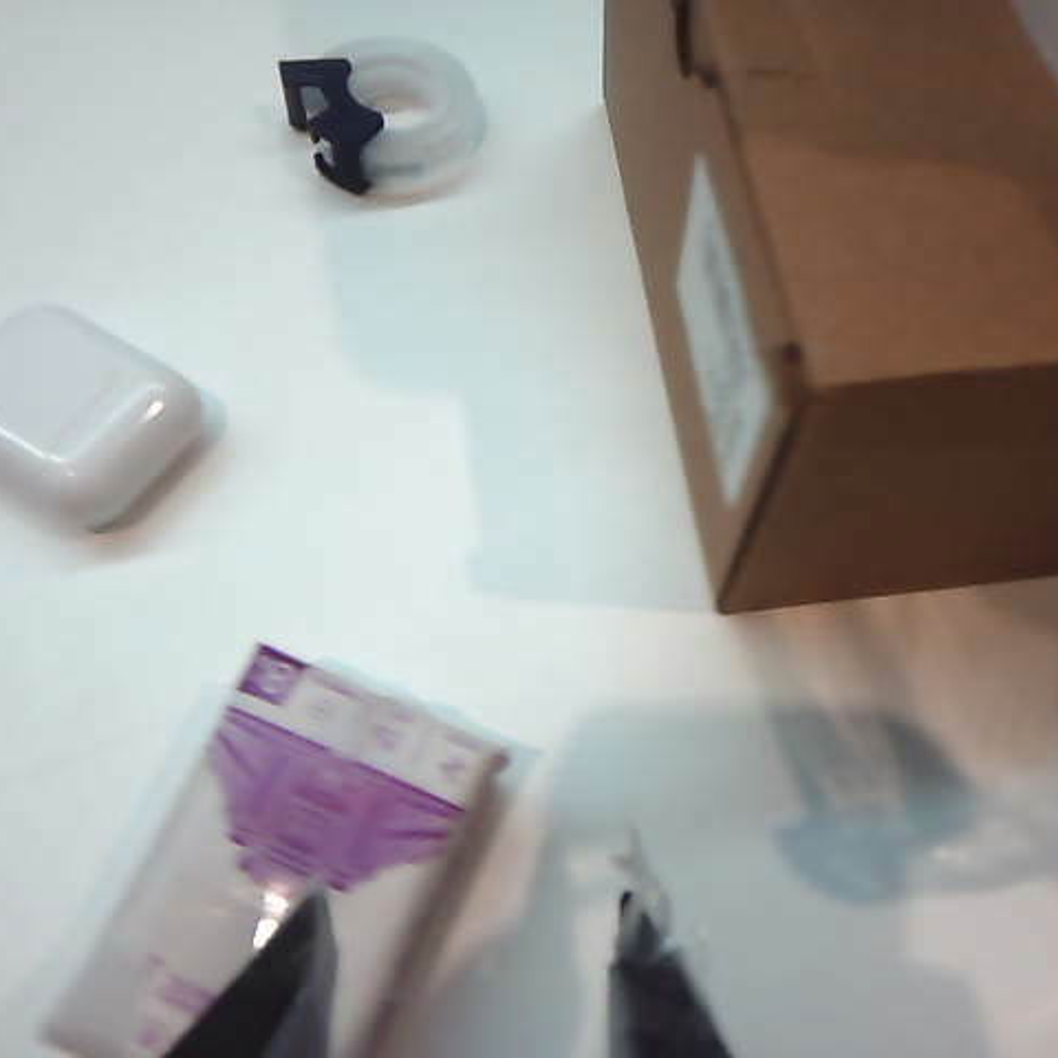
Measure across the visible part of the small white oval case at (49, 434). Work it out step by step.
Physical size ≈ 4.2 cm
Edge pixels: (8, 486), (122, 343)
Apparent size = √((122 − 8)² + (486 − 343)²) = 183 px
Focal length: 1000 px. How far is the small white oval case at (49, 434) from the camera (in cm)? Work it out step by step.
Distance = focal length × physical size / apparent size = 1000 × 4.2 / 183 = 23.0 cm
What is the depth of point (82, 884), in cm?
20.1
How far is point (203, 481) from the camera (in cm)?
24.4
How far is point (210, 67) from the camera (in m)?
0.313
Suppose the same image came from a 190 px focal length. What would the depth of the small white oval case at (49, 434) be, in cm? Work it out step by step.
Distance = focal length × physical size / apparent size = 190 × 4.2 / 183 = 4.4 cm
